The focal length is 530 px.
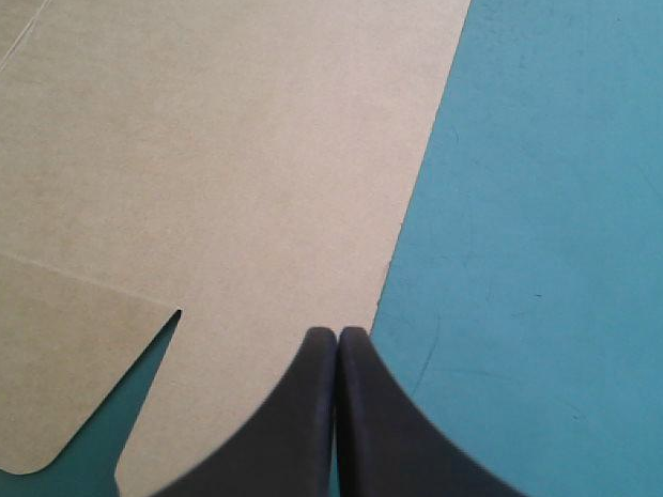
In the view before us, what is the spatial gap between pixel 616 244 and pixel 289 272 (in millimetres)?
191

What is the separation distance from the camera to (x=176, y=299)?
289 mm

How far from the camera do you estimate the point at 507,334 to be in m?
0.290

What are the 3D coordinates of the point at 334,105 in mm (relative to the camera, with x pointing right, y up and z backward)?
(2, 93, -337)

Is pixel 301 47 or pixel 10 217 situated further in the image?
pixel 301 47

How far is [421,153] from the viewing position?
32.7cm

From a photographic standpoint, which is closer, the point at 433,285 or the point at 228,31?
the point at 433,285

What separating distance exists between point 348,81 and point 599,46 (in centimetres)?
17.6

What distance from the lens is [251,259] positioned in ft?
0.980

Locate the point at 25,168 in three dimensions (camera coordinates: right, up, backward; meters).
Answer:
(-0.181, 0.047, -0.312)

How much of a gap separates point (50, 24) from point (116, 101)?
0.079m

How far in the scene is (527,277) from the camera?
0.302 m

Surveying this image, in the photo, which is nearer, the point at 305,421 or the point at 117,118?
the point at 305,421

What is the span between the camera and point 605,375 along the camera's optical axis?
284 millimetres

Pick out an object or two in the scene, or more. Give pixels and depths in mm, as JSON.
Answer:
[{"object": "flat sheet", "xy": [224, 156], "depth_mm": 321}]

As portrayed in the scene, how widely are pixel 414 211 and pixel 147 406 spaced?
17.9 cm

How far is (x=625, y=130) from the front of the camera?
33.9 centimetres

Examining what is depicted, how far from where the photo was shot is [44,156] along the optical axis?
1.035ft
